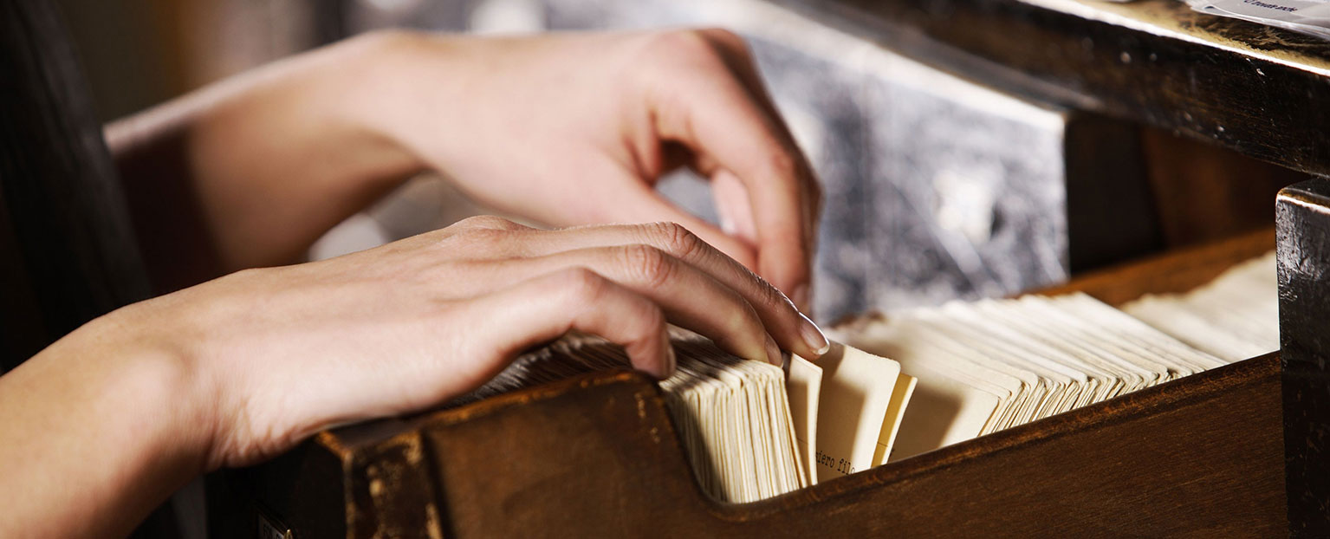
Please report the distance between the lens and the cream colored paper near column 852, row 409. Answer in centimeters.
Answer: 44.6 cm
